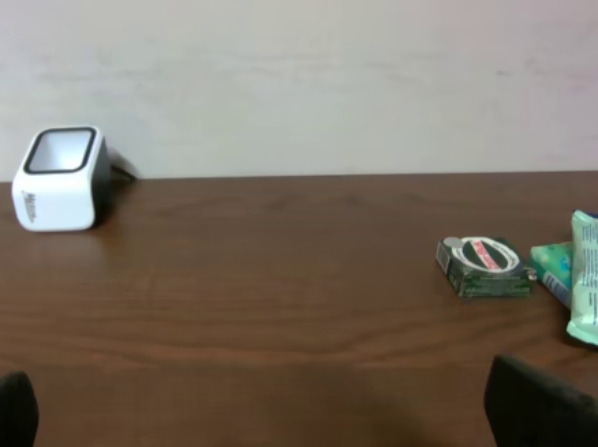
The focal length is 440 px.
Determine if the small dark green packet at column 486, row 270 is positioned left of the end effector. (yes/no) no
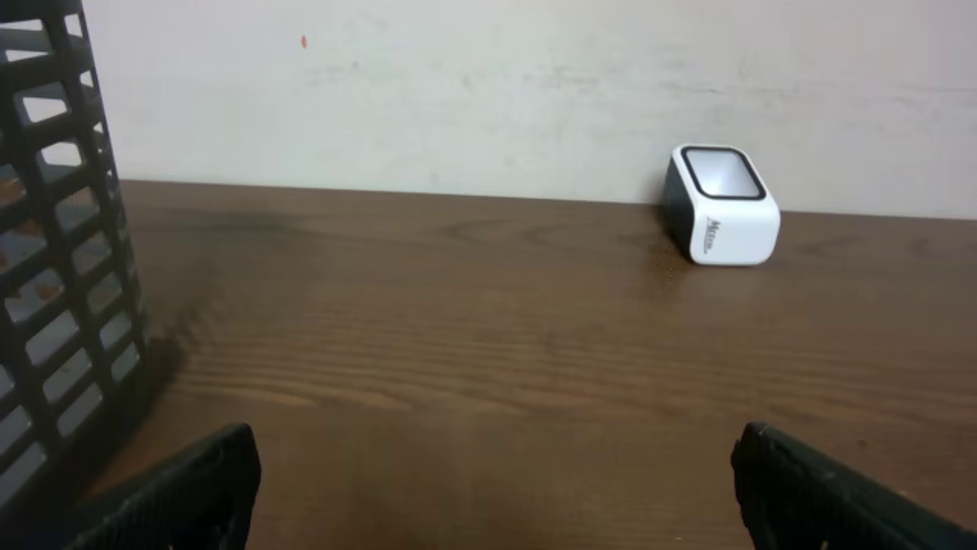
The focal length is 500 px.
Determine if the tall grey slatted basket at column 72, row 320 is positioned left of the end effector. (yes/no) yes
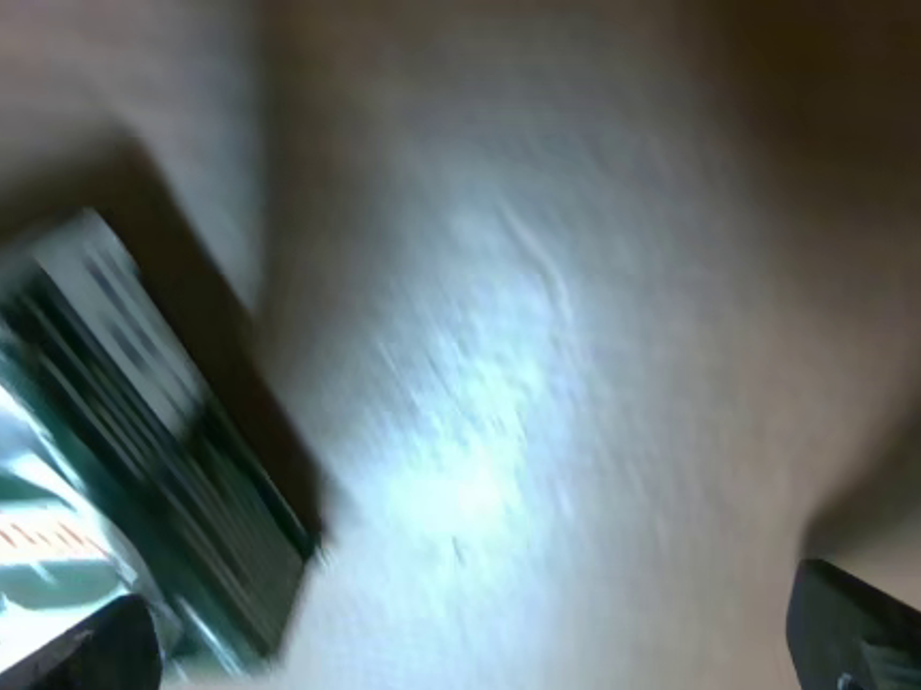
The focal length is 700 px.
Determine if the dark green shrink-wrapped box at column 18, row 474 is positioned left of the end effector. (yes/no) yes
